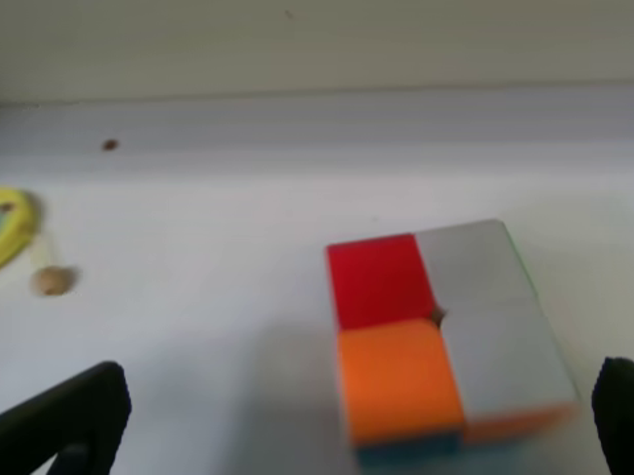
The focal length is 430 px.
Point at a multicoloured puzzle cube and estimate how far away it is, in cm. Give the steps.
Position in the image: (456, 376)
Opposite edges: (340, 357), (547, 324)
Size in pixels = √((547 − 340)² + (357 − 324)²) = 210 px
Actual size ≈ 5.3 cm
Depth = focal length × actual size / size in pixels = 430 × 5.3 / 210 = 10.9 cm
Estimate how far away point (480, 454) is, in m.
0.139
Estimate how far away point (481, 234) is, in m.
0.127
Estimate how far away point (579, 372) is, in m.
0.153
